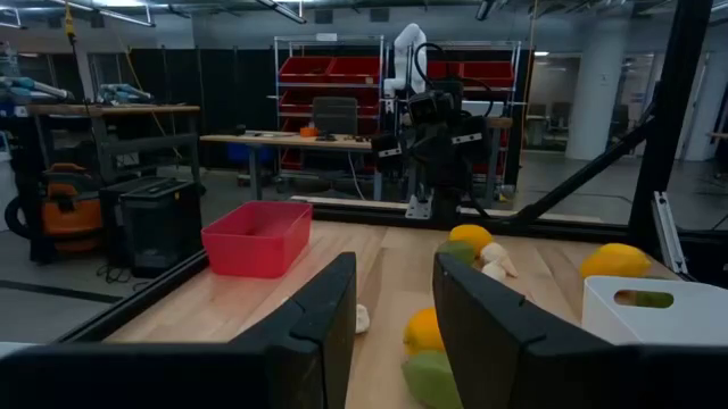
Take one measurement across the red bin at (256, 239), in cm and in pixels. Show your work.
Physical size ≈ 17.2 cm
Edges: (201, 236), (307, 241)
Size in the image = sqrt((307 - 201)^2 + (241 - 236)^2) = 106 px
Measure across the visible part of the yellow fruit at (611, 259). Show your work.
Physical size ≈ 8.9 cm
Edges: (585, 260), (648, 259)
Size in the image = sqrt((648 - 585)^2 + (260 - 259)^2) = 63 px
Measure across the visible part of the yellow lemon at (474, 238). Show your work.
Physical size ≈ 5.8 cm
Edges: (455, 228), (487, 245)
Size in the image = sqrt((487 - 455)^2 + (245 - 228)^2) = 36 px
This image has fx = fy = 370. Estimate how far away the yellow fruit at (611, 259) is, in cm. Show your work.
Distance = focal length * physical size / size in the image = 370 * 8.9 / 63 = 52.3 cm
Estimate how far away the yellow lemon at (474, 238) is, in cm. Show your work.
Distance = focal length * physical size / size in the image = 370 * 5.8 / 36 = 59.6 cm
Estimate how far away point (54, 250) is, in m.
2.509
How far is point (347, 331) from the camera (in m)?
0.082
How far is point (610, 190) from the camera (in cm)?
402.2
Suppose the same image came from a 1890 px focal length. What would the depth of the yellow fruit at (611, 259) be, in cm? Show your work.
Distance = focal length * physical size / size in the image = 1890 * 8.9 / 63 = 267.0 cm
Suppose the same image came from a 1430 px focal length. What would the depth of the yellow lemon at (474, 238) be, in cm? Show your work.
Distance = focal length * physical size / size in the image = 1430 * 5.8 / 36 = 230.4 cm
